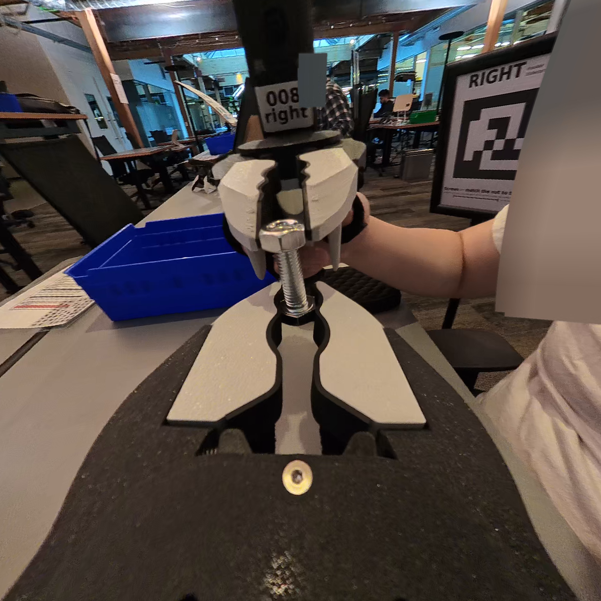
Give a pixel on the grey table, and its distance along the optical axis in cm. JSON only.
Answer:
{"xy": [65, 374], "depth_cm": 33.5}

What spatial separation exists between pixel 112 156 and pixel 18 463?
178.31 inches

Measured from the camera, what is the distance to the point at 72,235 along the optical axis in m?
3.231

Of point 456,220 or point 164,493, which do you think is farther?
point 456,220

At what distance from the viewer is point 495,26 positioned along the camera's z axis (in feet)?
14.600

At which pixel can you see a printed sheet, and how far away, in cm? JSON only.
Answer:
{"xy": [42, 302], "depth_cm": 49.2}

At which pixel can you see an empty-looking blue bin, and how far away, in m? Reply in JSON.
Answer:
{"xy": [162, 276], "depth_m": 0.370}

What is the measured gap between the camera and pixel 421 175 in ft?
12.753

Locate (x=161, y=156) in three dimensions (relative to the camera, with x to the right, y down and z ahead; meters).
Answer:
(-2.252, -2.318, 4.072)

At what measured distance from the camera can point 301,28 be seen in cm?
14.9

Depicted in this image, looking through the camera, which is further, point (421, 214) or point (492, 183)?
point (421, 214)

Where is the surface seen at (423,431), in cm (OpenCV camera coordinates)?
(3.0, 3.2, 6.2)

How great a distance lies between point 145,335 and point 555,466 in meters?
0.497

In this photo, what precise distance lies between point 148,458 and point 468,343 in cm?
53.1

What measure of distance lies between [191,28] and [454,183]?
252.23 inches

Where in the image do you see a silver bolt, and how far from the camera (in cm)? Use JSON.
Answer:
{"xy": [292, 279], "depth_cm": 10.3}

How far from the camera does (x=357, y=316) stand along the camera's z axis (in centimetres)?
10.1

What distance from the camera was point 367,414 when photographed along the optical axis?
0.214 ft

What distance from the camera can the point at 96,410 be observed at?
0.938 ft

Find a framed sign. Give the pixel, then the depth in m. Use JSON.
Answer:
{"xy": [487, 130], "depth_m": 0.528}

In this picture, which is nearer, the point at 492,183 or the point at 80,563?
the point at 80,563

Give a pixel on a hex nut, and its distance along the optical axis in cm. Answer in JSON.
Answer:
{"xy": [296, 313], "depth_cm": 11.0}

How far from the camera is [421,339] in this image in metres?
0.333
